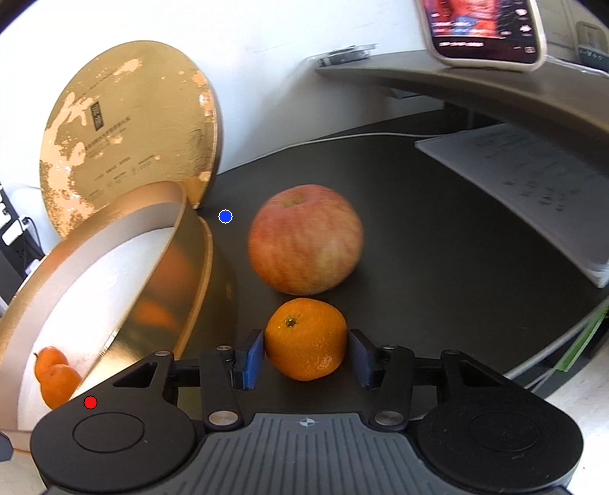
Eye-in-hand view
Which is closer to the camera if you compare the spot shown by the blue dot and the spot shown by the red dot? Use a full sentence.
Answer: Between the spot shown by the blue dot and the spot shown by the red dot, the one closer to the camera is the spot shown by the red dot.
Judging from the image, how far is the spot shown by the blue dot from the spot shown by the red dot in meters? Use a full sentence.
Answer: The distance of the spot shown by the blue dot from the spot shown by the red dot is about 0.321 metres.
